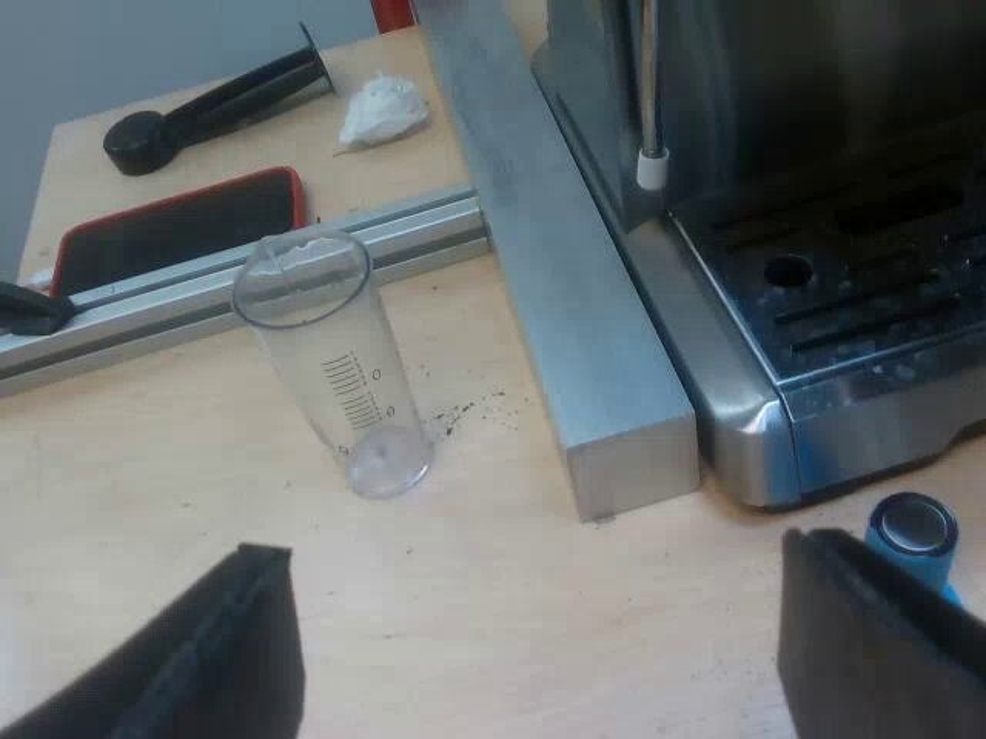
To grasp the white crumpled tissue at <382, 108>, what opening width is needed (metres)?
about 0.054 m
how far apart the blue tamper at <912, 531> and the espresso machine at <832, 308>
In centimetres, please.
about 11.1 cm
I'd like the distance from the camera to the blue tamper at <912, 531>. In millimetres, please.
about 283 mm
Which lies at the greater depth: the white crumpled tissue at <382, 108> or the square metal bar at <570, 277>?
the white crumpled tissue
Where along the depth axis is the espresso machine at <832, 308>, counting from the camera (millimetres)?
about 364 mm
